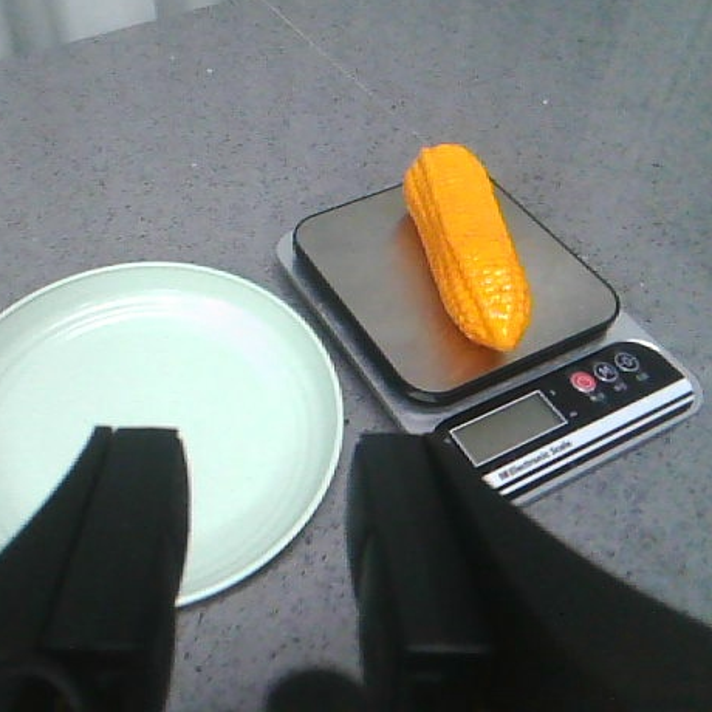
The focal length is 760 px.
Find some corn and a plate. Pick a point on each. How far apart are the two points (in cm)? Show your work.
Corn: pixel (479, 274), depth ≈ 36.6 cm
Plate: pixel (183, 347), depth ≈ 42.1 cm
Gap across the image ≈ 15.3 cm
Depth gap = 42.1 - 36.6 = 5.5 cm
Distance = √(gap across the image² + depth gap²) = √(15.3² + 5.5²) = 16.3 cm
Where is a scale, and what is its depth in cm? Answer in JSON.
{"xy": [534, 414], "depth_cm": 37.2}
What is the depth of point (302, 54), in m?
0.652
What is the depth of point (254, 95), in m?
0.610
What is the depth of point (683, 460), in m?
0.379
